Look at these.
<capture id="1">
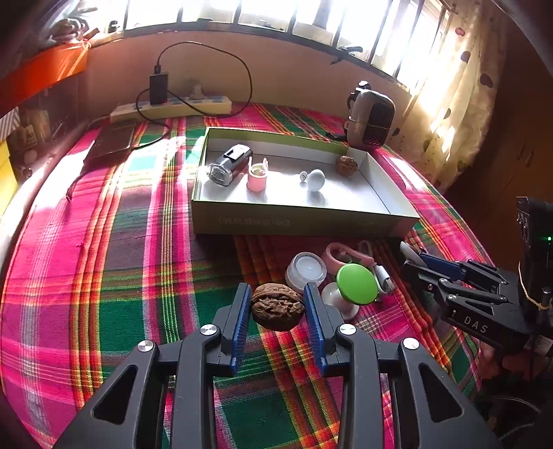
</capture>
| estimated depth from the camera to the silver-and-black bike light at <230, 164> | 0.210 m. |
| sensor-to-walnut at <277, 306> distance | 0.105 m. |
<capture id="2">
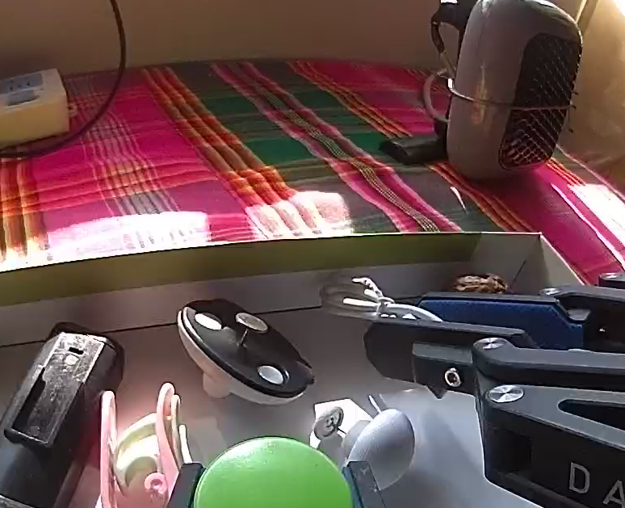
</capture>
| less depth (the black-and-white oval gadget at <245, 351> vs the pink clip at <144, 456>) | The pink clip. |
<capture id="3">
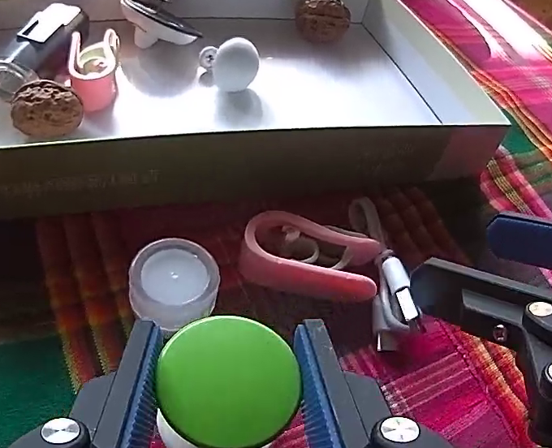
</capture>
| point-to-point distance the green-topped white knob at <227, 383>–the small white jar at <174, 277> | 0.052 m. |
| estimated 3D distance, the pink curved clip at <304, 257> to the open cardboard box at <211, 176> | 0.044 m. |
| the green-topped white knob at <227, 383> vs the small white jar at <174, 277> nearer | The green-topped white knob. |
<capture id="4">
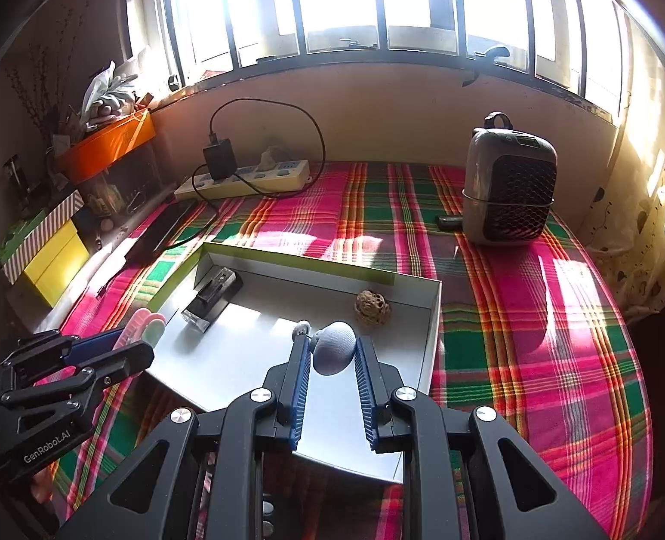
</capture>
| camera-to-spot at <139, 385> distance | 0.180 m. |
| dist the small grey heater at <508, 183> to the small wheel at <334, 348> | 0.232 m. |
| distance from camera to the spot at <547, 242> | 0.272 m. |
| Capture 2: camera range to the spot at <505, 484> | 0.083 m. |
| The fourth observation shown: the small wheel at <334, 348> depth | 0.109 m. |
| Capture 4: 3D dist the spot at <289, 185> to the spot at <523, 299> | 0.355 m. |
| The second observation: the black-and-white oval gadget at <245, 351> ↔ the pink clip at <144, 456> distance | 0.045 m. |
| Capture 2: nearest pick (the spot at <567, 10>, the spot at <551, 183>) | The spot at <551, 183>. |
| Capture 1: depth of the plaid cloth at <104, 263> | 0.129 m. |
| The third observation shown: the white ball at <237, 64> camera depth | 0.225 m. |
